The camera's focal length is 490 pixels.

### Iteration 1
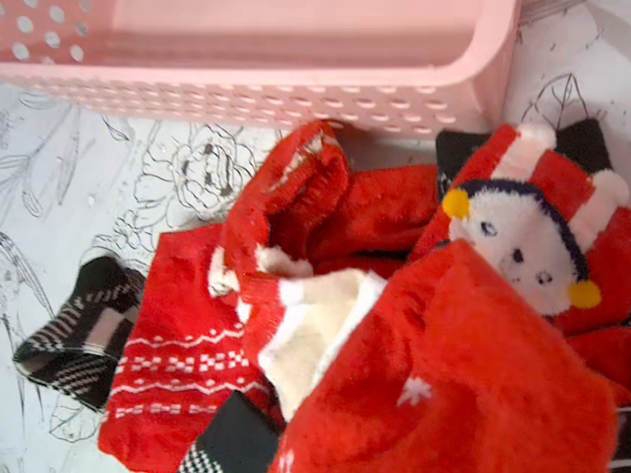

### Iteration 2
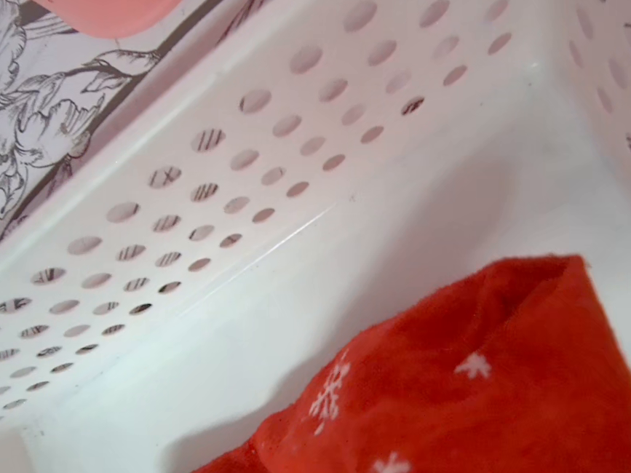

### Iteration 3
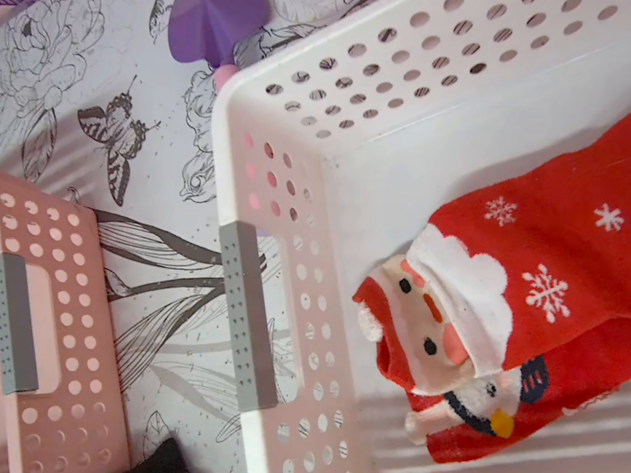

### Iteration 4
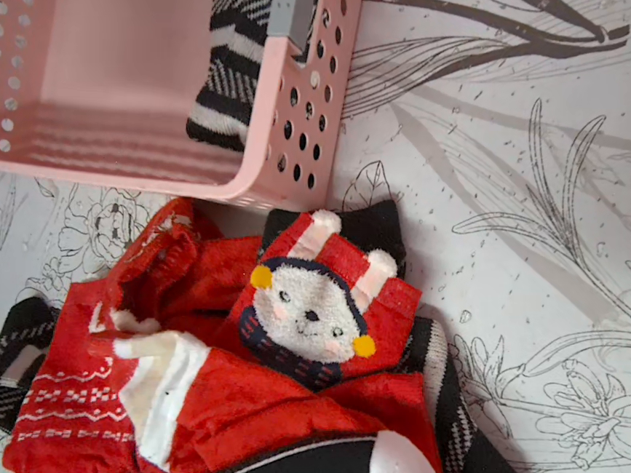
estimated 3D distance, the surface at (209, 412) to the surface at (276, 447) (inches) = 1.4
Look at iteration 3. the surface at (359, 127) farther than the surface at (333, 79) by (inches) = 1.5
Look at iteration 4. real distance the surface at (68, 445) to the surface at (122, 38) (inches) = 10.3
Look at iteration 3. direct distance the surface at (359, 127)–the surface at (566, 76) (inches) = 4.3
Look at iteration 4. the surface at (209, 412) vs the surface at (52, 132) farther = surface at (52, 132)
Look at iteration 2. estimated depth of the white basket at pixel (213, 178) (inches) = 5.7
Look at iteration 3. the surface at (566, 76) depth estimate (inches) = 9.6
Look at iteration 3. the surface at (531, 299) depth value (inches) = 8.3
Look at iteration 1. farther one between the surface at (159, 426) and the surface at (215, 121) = surface at (215, 121)
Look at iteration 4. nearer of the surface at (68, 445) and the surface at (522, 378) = surface at (522, 378)
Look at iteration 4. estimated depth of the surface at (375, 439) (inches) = 7.8
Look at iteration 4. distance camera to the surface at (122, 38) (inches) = 15.3
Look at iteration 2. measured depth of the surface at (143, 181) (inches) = 5.2
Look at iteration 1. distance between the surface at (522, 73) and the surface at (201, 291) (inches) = 7.3
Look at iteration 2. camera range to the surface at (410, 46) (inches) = 5.2
